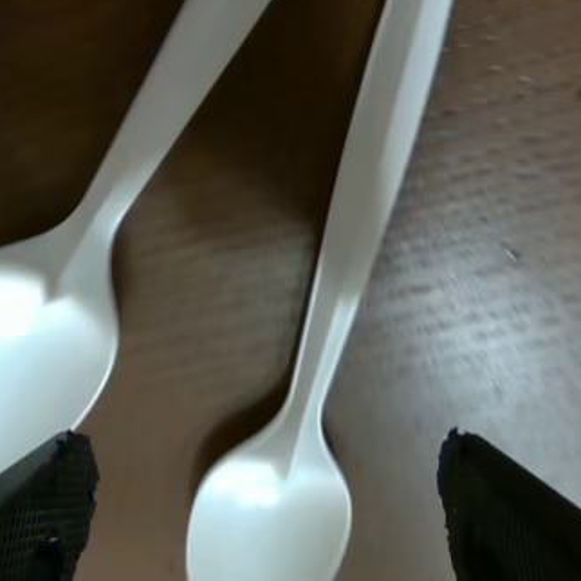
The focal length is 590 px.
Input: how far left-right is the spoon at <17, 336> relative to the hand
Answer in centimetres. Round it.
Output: Left 5 centimetres
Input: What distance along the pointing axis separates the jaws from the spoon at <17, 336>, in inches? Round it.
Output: ~1 inch
